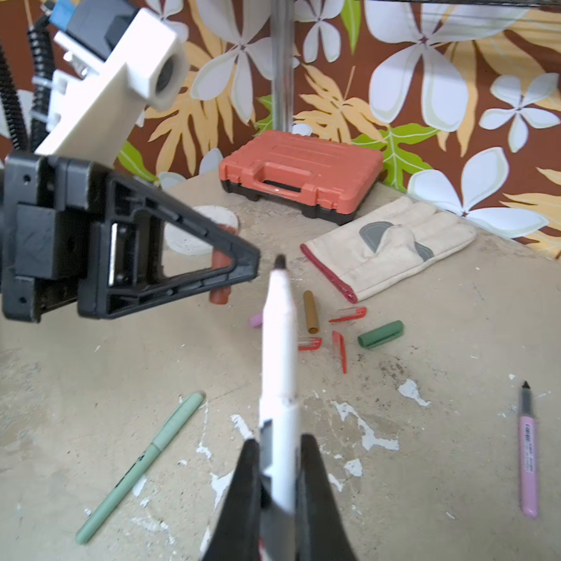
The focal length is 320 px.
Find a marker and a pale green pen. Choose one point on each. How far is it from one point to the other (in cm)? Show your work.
Marker: pixel (525, 421), depth ≈ 29.1 cm
Pale green pen: pixel (189, 406), depth ≈ 31.5 cm
Offset across the image ≈ 31.8 cm
Depth offset = 31.5 - 29.1 = 2.4 cm
Distance = √(offset across the image² + depth offset²) = √(31.8² + 2.4²) = 31.9 cm
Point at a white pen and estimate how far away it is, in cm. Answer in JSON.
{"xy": [279, 406], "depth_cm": 7.5}
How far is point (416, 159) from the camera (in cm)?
59.4
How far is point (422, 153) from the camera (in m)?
0.580
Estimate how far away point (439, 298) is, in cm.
41.3
